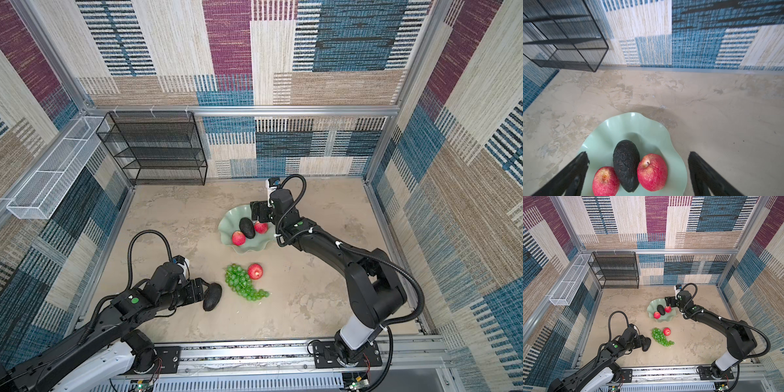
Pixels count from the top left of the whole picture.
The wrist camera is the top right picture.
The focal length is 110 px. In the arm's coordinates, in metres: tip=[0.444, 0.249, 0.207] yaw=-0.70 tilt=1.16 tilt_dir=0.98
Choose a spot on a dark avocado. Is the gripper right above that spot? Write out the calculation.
Dark avocado: pixel (626, 164)
Spot straight below the gripper: (655, 176)
Error right in the image ≈ -0.057 m
Error up in the image ≈ 0.019 m
Image right, in the arm's axes = (cos(yaw), sin(yaw)) = (cos(-0.70), sin(-0.70)) = (0.765, -0.644)
Image up, in the arm's axes = (-sin(yaw), cos(yaw)) = (0.644, 0.765)
Move = error right × image right + error up × image up = -0.057 × (0.765, -0.644) + 0.019 × (0.644, 0.765) = (-0.031, 0.051) m
New position = tip + move = (0.444, 0.249) + (-0.031, 0.051) = (0.413, 0.300) m
Length of the move = √((-0.031)² + 0.051²) = 0.060 m
Lined up (within 0.02 m)? 0.060 ≥ 0.02, so no
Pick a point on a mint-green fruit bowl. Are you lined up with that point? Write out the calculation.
Mint-green fruit bowl: pixel (632, 125)
Spot straight below the gripper: (655, 176)
Error right in the image ≈ -0.049 m
Error up in the image ≈ 0.100 m
Image right, in the arm's axes = (cos(yaw), sin(yaw)) = (cos(-0.70), sin(-0.70)) = (0.765, -0.644)
Image up, in the arm's axes = (-sin(yaw), cos(yaw)) = (0.644, 0.765)
Move = error right × image right + error up × image up = -0.049 × (0.765, -0.644) + 0.100 × (0.644, 0.765) = (0.027, 0.108) m
New position = tip + move = (0.444, 0.249) + (0.027, 0.108) = (0.471, 0.357) m
Length of the move = √(0.027² + 0.108²) = 0.111 m
Lined up (within 0.02 m)? 0.111 ≥ 0.02, so no
